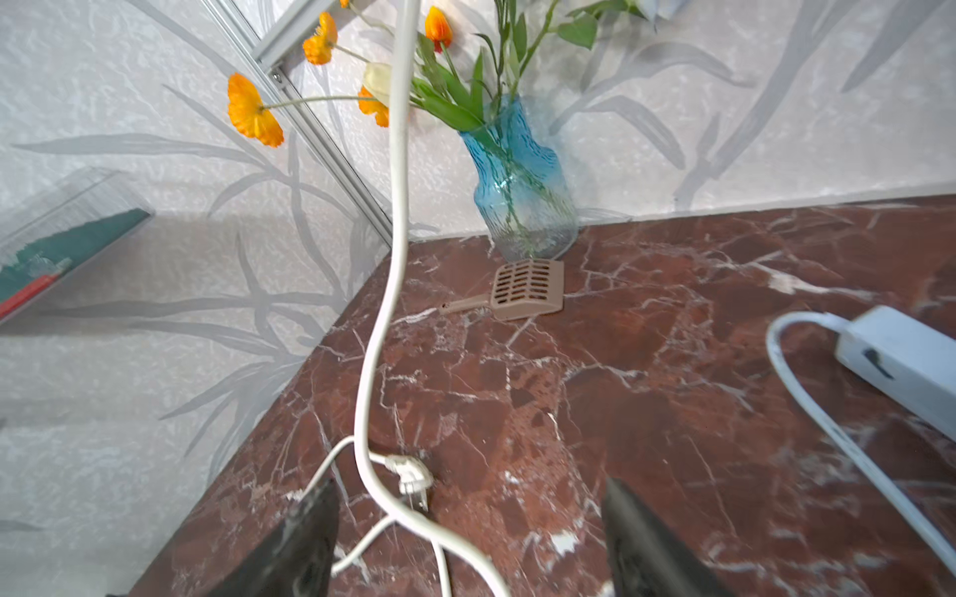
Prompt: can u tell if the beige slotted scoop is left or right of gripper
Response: right

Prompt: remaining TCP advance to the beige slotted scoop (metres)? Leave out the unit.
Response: 0.330

